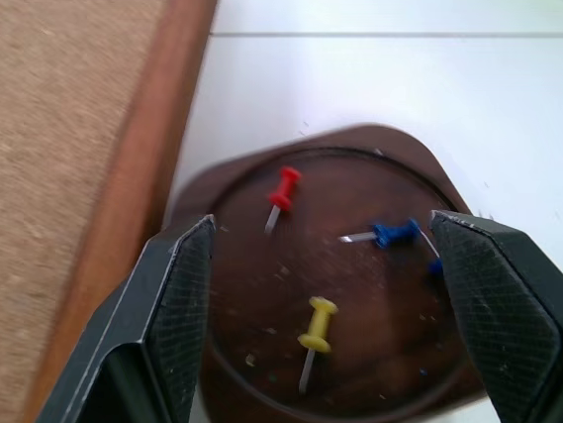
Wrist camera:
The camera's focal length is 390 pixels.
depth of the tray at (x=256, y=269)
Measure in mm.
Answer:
120
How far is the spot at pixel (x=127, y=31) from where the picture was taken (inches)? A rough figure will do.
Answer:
7
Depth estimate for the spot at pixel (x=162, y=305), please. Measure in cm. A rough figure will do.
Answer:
6
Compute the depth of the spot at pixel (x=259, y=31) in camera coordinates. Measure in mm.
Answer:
190
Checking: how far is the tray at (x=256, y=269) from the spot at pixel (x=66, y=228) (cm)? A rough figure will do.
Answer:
6
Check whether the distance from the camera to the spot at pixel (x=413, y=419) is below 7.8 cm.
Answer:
No.
